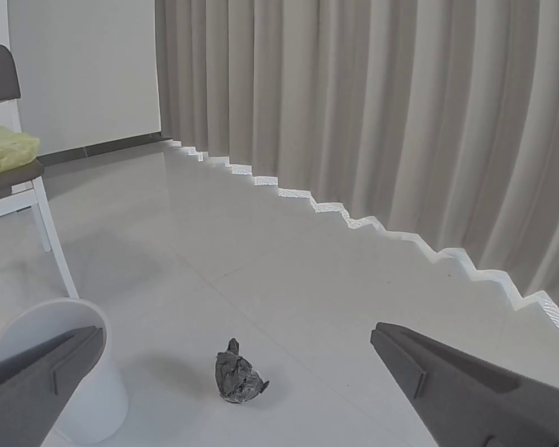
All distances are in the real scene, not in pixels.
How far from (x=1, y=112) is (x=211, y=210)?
1158 millimetres

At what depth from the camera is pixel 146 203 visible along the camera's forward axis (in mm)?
1348

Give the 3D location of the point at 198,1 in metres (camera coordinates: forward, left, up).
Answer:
(1.477, 0.482, 1.413)

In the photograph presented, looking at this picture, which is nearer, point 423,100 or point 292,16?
point 423,100

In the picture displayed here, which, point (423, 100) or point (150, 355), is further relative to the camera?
point (423, 100)

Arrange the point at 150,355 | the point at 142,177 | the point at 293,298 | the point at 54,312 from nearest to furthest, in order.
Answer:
1. the point at 54,312
2. the point at 150,355
3. the point at 293,298
4. the point at 142,177

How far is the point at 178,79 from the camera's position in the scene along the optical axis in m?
1.880

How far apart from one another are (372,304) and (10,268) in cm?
127.4

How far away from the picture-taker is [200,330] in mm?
750

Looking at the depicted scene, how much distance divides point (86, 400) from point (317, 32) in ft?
4.842

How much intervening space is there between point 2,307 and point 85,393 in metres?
0.638

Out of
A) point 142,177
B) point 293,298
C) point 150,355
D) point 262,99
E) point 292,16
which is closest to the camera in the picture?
point 150,355

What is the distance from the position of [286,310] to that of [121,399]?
49.7 centimetres

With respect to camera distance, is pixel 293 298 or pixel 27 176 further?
pixel 293 298

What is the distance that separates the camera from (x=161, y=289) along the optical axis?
0.862 metres

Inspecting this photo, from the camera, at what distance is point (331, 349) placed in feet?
2.418

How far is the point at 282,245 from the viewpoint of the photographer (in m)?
1.132

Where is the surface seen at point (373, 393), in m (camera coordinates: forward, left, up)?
(0.629, -0.225, -0.394)

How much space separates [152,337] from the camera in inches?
27.77

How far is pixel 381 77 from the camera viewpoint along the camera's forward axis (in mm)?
1008

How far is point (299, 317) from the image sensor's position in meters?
0.824

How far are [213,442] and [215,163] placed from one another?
1.691 metres

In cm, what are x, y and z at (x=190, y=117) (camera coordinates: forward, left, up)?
(197.2, 64.4, 78.0)
